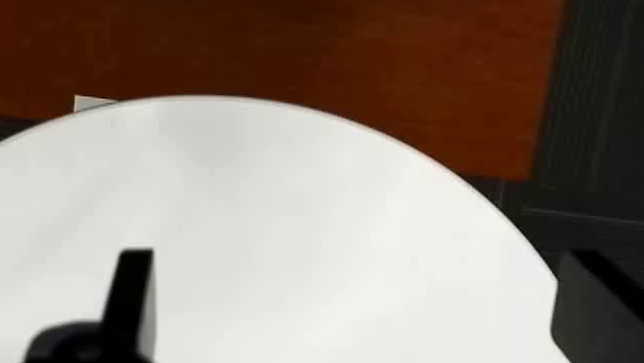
measured depth of the orange carpet located at (268, 18) - 47.7 inches.
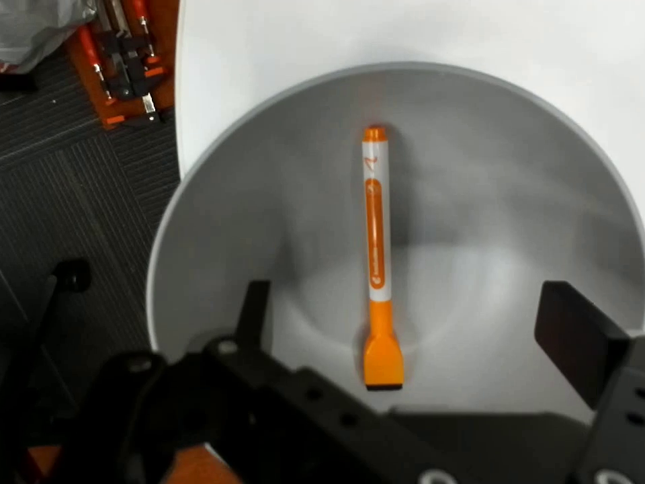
measured depth of the spot at pixel (461, 204) - 8.8 inches.
